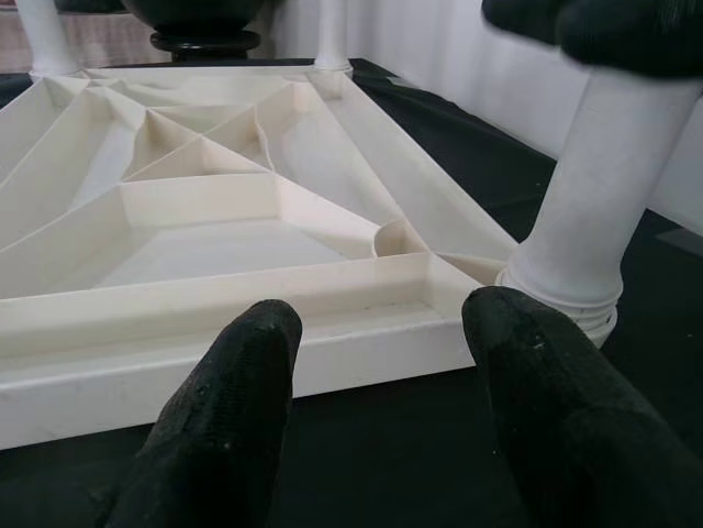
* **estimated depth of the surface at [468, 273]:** 23 centimetres
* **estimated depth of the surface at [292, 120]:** 45 centimetres
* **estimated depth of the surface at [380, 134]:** 41 centimetres
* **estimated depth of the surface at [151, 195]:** 28 centimetres
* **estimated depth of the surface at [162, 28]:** 95 centimetres
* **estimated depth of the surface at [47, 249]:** 22 centimetres
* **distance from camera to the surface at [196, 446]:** 6 centimetres
